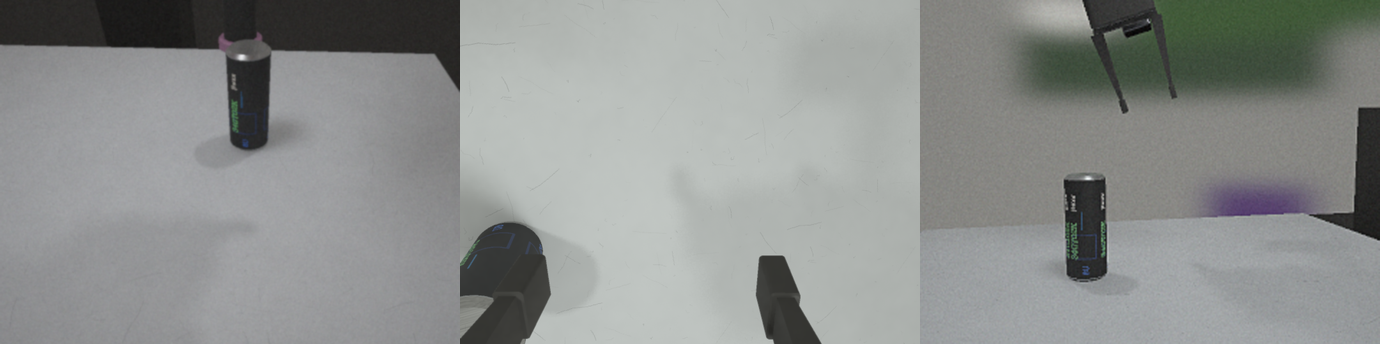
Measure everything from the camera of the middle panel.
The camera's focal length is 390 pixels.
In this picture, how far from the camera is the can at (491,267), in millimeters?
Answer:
Around 235 mm
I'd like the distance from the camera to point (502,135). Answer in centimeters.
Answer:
Around 30.9 cm
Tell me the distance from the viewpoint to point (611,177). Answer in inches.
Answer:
Around 13.3 in
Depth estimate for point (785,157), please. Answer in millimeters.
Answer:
Around 383 mm
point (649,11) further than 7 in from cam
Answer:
Yep
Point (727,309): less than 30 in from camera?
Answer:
Yep
